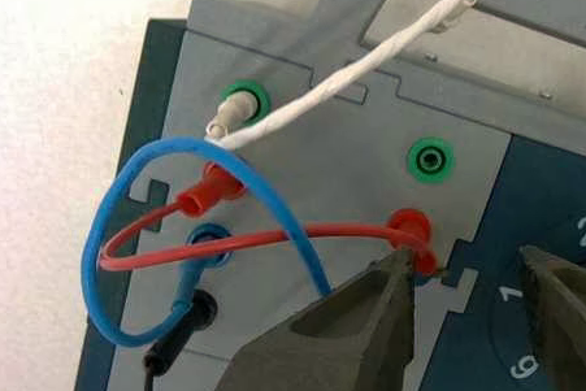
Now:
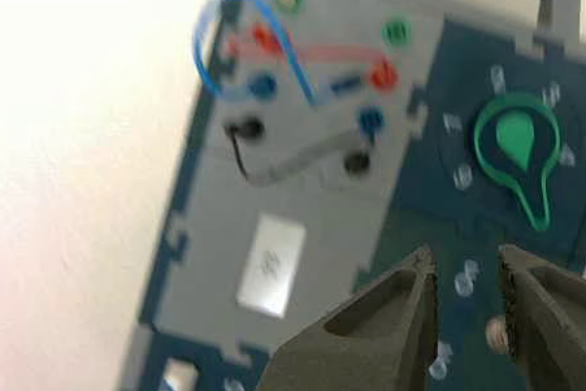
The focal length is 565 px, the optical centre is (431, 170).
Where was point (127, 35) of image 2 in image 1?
[1, 87]
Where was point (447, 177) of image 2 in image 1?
[501, 366]
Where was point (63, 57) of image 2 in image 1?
out of view
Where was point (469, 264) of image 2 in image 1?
out of view
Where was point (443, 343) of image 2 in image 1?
out of view
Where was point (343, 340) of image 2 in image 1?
on the gripper
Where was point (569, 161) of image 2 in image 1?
out of view
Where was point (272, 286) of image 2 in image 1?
out of view
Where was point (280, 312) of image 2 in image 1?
out of view
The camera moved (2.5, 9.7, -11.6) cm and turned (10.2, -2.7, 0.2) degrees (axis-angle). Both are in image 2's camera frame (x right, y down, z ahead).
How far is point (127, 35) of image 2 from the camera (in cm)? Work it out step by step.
Same point in image 1: (1, 87)
Lens distortion: small
Corrected for the turn = (1, 87) rotated by (-10.2, 2.7, -0.2) degrees = (45, 191)
Shift in y = 191 - 35 = 156 px
Pixels from centre = 191 - 170 = 21 px
Depth = (focal length * move down - pixels from centre * move ahead) / shift = (565 * 9.7 - 21 * (-11.6)) / 156 = (5480.5 - (-243.6)) / 156 = 5724.1 / 156 = 36.7 cm
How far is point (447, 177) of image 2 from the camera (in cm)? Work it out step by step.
Same point in image 1: (501, 366)
Lens distortion: small
Corrected for the turn = (501, 366) rotated by (-10.2, 2.7, -0.2) degrees = (536, 489)
Shift in y = 489 - 177 = 312 px
Pixels from centre = 489 - 170 = 319 px
Depth = (focal length * move down - pixels from centre * move ahead) / shift = (565 * 9.7 - 319 * (-11.6)) / 312 = (5480.5 - (-3700.4)) / 312 = 9180.9 / 312 = 29.4 cm
